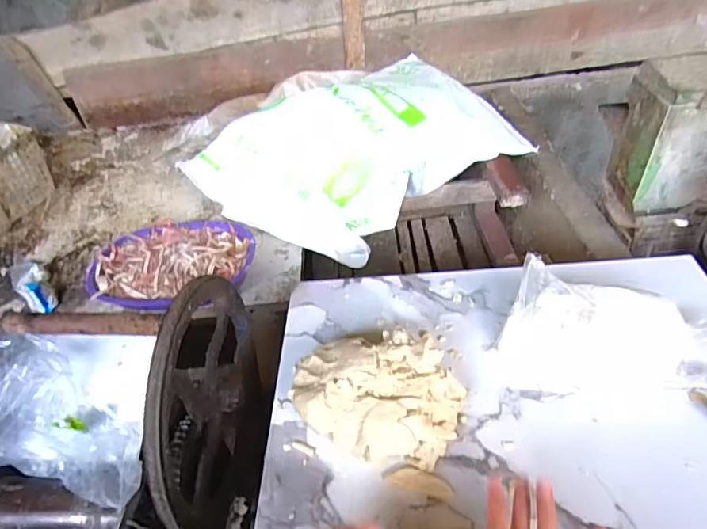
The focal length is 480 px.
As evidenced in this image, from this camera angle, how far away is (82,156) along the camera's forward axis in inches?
53.35

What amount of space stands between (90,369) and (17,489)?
0.399 feet

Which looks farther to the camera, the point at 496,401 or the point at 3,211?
the point at 3,211

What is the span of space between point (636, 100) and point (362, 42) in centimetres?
81.1

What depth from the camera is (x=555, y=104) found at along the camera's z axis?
5.069 feet

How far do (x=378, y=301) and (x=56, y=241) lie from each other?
0.863 metres

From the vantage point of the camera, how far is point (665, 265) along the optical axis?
584mm

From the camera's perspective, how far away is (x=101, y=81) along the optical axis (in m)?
1.409

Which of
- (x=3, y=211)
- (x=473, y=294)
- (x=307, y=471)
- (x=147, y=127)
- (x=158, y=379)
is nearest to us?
(x=158, y=379)

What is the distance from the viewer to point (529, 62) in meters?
1.516

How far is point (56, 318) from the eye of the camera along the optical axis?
0.480 meters

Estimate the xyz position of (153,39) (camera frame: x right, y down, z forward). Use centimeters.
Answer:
(-56.1, -63.2, 136.0)

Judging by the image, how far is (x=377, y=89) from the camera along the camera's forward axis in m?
1.036

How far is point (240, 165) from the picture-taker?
3.342ft

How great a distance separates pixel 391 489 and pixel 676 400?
28.1 cm

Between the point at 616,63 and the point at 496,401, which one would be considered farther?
the point at 616,63

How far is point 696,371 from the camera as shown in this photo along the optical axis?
18.55 inches

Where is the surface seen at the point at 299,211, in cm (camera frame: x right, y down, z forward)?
(-11.4, -11.0, 101.4)

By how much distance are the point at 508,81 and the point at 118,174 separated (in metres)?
1.193

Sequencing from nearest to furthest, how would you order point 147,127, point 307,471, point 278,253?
point 307,471, point 278,253, point 147,127

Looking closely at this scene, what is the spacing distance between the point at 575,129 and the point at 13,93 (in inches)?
68.35

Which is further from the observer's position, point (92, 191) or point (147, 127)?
point (147, 127)

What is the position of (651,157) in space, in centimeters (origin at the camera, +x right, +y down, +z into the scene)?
(51.5, -18.4, 83.9)
